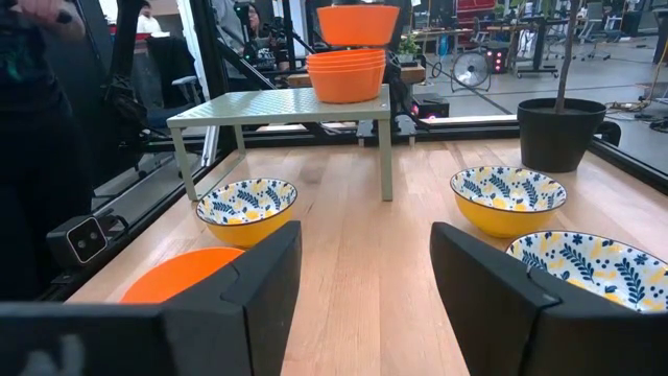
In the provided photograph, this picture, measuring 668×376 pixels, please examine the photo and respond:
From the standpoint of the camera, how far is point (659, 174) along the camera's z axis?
1.596 ft

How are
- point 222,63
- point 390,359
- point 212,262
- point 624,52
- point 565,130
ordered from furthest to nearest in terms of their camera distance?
point 624,52
point 222,63
point 565,130
point 212,262
point 390,359

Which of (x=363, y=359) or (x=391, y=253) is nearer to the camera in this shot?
(x=363, y=359)

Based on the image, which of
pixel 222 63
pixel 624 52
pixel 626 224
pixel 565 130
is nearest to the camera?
pixel 626 224

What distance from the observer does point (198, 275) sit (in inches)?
13.23

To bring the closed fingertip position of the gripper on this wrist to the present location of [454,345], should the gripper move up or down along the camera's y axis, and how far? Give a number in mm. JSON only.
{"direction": "down", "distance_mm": 105}

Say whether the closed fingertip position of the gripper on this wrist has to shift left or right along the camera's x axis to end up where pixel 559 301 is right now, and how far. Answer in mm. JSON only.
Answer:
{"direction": "right", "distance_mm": 30}

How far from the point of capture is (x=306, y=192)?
546mm

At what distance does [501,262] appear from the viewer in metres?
0.077

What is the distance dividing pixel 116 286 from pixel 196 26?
21.28 inches

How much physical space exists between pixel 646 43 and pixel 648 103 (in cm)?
139.8

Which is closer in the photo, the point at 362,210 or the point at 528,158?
the point at 362,210

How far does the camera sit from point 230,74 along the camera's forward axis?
2.559ft

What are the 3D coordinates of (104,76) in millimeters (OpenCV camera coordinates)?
(-578, -283, 848)

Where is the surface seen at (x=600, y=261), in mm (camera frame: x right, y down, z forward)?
(228, 62, 285)

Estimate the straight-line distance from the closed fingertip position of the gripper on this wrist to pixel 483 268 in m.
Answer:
0.041

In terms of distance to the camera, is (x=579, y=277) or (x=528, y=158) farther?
(x=528, y=158)

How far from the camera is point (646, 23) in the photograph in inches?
140.84

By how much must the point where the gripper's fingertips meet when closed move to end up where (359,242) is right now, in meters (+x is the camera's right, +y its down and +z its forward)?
(0.021, 0.046, 0.297)

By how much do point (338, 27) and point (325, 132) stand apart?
309 mm

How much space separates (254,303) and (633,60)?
5077 millimetres

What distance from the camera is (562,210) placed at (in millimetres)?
429

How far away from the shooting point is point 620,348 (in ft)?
0.144

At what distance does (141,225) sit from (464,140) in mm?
625

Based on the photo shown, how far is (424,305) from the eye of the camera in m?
0.306

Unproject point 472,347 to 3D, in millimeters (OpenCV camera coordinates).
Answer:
(34, 38, 81)

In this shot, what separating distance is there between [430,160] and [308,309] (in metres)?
0.405
